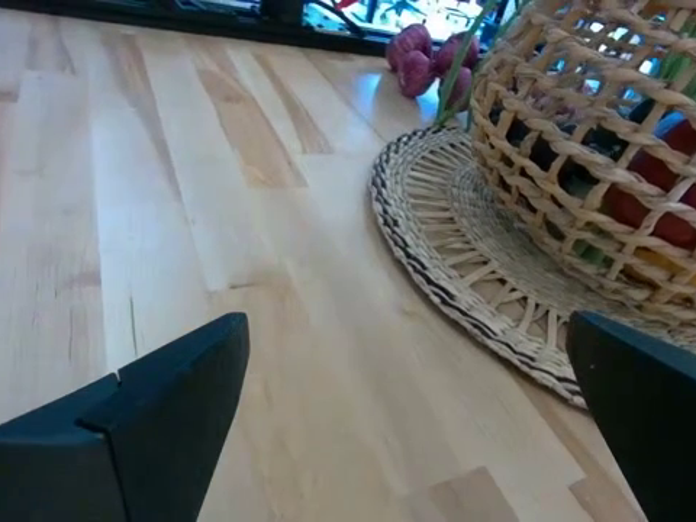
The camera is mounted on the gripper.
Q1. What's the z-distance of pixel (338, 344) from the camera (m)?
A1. 0.227 m

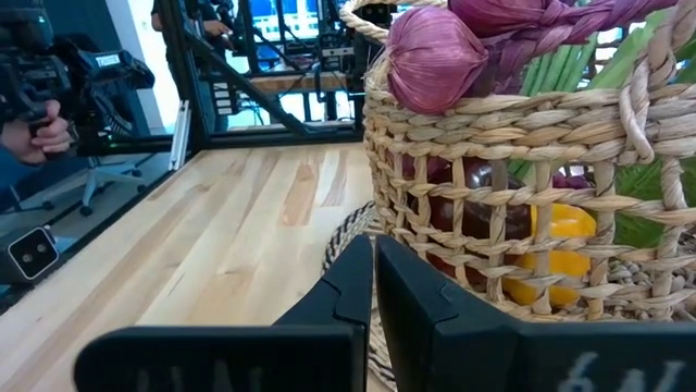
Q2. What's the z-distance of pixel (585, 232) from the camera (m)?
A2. 0.170 m

